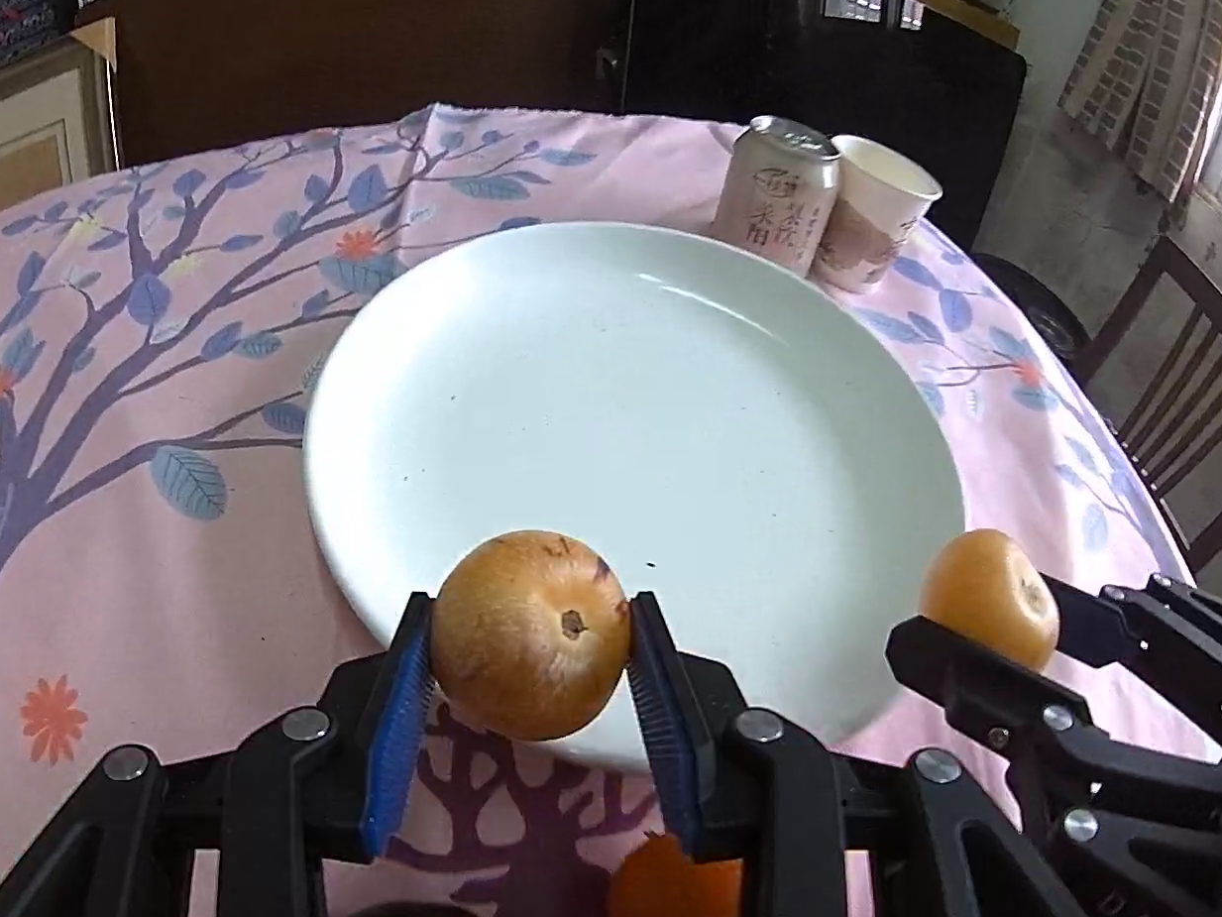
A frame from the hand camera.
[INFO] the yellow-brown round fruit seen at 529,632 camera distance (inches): 4.0
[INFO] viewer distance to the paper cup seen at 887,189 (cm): 27.3
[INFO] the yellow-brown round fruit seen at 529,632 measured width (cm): 3.7
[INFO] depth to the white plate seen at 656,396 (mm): 261
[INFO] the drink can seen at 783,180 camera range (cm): 27.8
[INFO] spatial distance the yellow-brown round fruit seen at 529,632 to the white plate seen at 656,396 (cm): 17.8
